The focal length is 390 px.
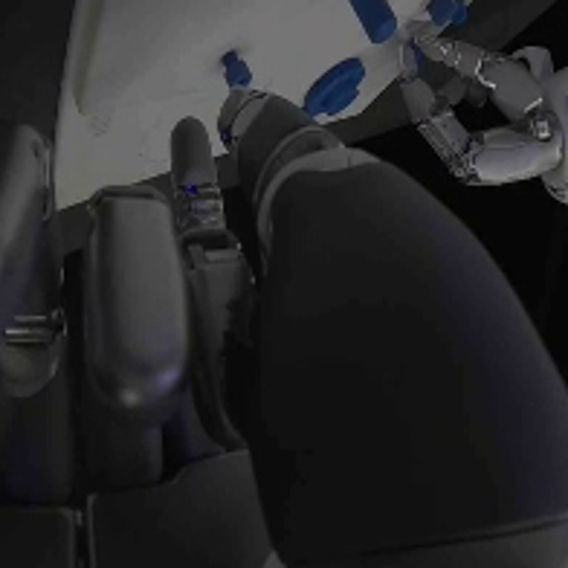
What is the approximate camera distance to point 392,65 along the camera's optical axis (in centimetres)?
36.0

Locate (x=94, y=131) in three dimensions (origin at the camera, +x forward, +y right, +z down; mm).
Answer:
(181, -99, -61)

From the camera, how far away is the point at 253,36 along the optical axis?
0.173 meters

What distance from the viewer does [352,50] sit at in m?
0.276

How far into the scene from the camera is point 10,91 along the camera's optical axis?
0.130m

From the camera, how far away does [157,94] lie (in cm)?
16.5

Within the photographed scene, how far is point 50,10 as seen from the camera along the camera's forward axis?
0.370ft

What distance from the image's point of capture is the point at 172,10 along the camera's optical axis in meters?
0.125

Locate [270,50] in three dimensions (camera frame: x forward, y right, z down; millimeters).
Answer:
(197, -7, -102)

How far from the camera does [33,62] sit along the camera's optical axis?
127 millimetres

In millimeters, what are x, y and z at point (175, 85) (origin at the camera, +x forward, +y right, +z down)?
(168, -51, -73)

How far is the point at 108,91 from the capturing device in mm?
141
